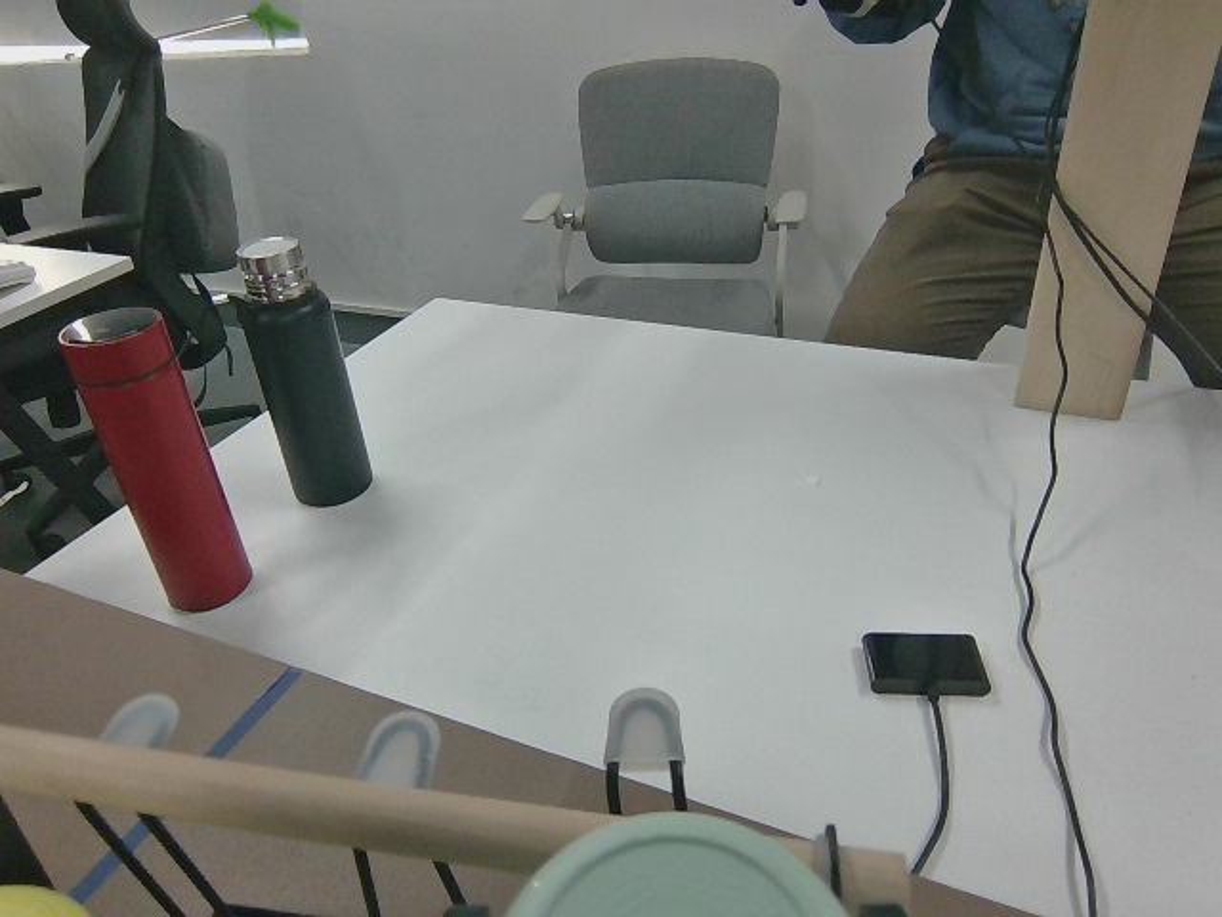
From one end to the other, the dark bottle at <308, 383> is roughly 0.235 metres.
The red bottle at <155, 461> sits 0.614 metres from the camera.
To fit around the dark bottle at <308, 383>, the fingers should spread 0.067 metres.
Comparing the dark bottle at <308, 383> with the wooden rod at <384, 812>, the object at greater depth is the dark bottle.
